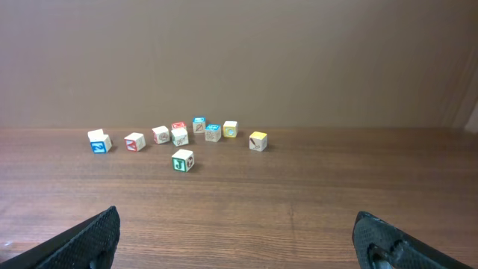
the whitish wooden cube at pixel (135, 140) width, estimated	3.9 centimetres
